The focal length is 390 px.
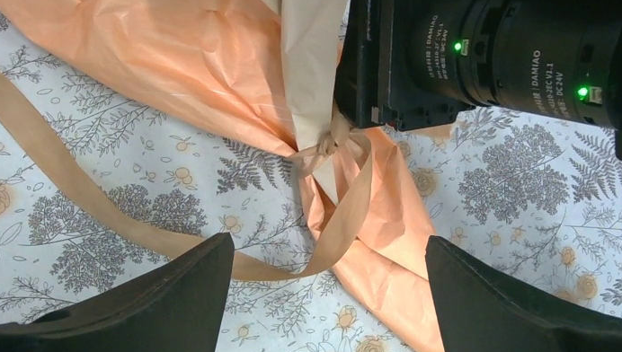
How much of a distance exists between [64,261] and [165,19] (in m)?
0.203

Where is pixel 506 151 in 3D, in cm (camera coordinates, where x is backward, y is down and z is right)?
(-41.7, -2.8, 21.8)

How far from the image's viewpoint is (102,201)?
324 millimetres

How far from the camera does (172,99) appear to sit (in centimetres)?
30.6

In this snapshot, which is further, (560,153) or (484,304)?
(560,153)

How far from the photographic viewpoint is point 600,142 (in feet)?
1.465

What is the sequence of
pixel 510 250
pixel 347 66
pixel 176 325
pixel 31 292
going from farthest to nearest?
pixel 510 250, pixel 31 292, pixel 347 66, pixel 176 325

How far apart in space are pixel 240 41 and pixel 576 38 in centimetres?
24.1

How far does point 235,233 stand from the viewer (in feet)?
1.117

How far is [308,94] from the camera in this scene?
270 mm

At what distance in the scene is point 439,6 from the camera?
18.6cm

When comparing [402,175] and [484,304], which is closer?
[484,304]

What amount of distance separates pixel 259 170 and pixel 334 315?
148mm

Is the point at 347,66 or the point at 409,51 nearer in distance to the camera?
the point at 409,51

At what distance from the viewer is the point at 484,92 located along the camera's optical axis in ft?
0.561

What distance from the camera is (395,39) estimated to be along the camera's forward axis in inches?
7.88

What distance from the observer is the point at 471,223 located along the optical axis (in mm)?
387

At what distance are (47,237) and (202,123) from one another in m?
0.150

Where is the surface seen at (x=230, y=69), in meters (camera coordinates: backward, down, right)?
(-0.309, -0.082, -0.062)

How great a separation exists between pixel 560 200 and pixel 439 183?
0.153 meters

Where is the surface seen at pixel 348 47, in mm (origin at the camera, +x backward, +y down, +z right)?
(-248, -82, 24)

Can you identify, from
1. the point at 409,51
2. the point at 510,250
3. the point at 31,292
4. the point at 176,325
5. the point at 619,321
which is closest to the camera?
the point at 619,321

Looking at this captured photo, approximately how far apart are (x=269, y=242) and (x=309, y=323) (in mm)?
79
